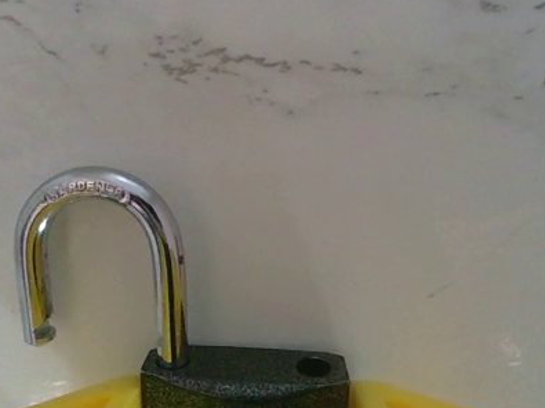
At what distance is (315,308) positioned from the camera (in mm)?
90

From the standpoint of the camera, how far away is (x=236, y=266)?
88 mm

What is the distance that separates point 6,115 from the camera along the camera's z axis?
3.18 inches

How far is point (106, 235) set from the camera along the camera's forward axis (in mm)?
86

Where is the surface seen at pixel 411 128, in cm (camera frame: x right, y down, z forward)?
(2.1, -1.1, 8.2)

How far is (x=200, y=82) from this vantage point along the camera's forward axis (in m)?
0.080

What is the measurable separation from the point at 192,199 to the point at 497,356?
0.186 feet

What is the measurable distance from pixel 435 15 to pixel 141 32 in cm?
4.2

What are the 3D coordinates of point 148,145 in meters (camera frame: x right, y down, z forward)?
(-0.019, -0.009, 0.082)

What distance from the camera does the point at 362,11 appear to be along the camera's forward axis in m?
0.078

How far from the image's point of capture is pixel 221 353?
0.291ft

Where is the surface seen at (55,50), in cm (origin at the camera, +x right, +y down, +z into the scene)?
(-3.2, -2.3, 7.8)

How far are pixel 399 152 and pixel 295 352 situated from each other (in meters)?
0.036

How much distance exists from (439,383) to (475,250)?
0.95 inches

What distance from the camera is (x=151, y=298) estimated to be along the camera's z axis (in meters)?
0.089

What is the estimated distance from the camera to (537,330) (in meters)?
0.091

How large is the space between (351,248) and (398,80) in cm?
2.7

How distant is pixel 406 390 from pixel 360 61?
0.055m
